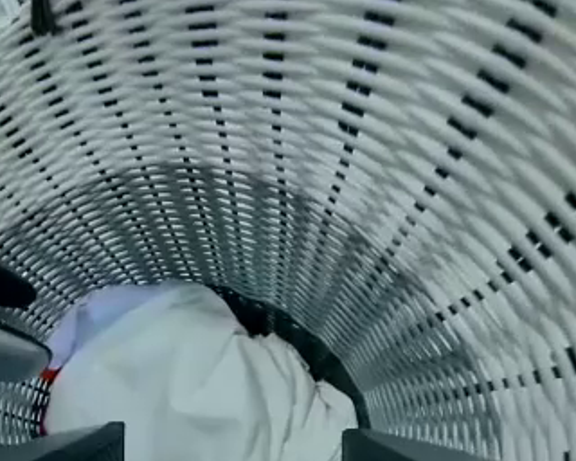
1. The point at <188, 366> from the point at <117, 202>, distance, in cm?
15.8 centimeters.
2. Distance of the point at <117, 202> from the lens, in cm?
20.7 centimeters.
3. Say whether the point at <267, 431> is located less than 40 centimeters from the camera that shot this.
Yep.
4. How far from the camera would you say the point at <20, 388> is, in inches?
6.4 inches.
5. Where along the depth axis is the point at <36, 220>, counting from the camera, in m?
0.168 meters.
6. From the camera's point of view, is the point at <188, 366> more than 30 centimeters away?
Nope.
